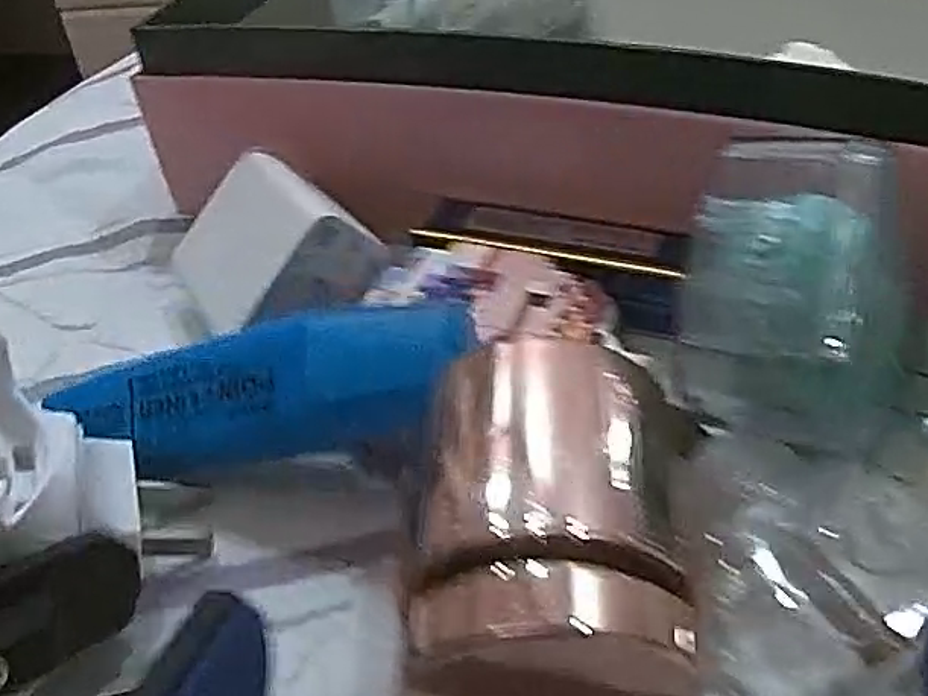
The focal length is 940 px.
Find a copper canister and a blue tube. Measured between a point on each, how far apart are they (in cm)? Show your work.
Copper canister: at (552, 635), depth ≈ 11.7 cm
Blue tube: at (316, 382), depth ≈ 16.3 cm
Offset in the image plane ≈ 5.4 cm
Depth offset = 16.3 - 11.7 = 4.6 cm
Straight-line distance = √(offset in the image plane² + depth offset²) = √(5.4² + 4.6²) = 7.1 cm
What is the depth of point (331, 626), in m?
0.157
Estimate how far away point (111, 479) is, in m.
0.151
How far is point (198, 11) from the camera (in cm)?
24.3
